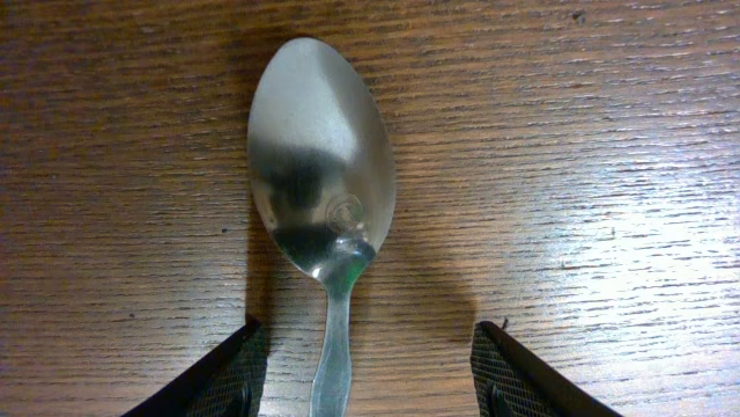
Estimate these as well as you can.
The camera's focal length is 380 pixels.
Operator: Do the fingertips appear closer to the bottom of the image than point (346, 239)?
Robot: yes
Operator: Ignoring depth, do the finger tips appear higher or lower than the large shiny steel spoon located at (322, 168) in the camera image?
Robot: lower
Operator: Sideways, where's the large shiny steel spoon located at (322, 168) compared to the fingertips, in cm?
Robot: left: 0.7 cm
